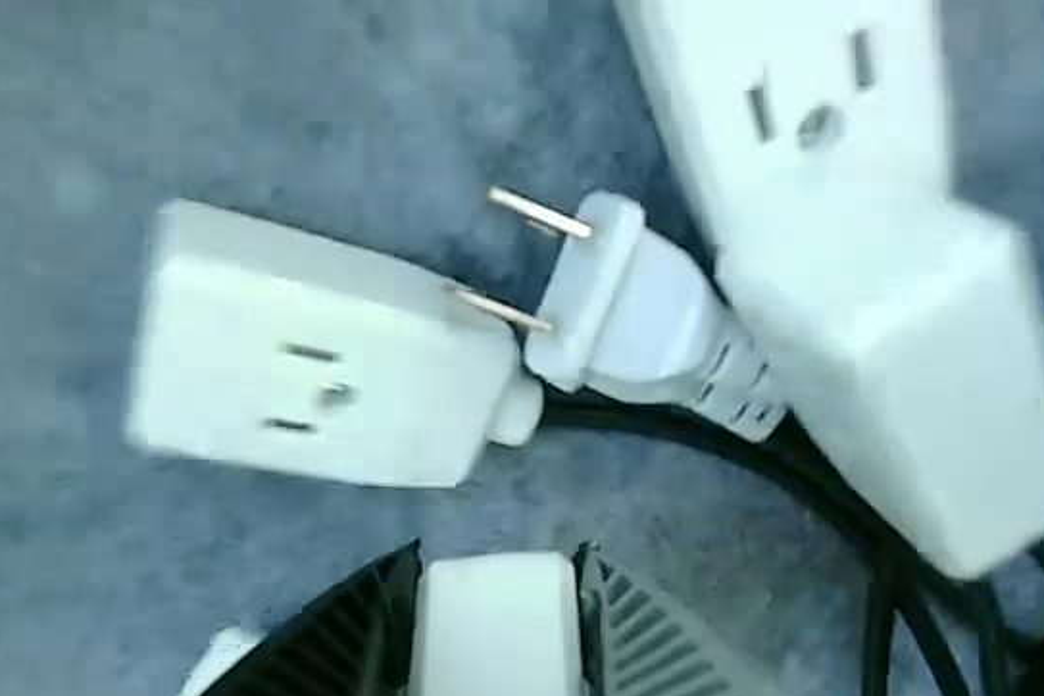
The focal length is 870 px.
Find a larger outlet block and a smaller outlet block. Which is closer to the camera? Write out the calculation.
Larger outlet block: pixel (871, 268), depth: about 8.7 cm
Smaller outlet block: pixel (306, 364), depth: about 11.0 cm
Comparison: 8.7 < 11.0
Answer: larger outlet block
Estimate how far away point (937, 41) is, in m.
0.096
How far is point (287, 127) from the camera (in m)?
0.114
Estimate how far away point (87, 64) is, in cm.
10.9
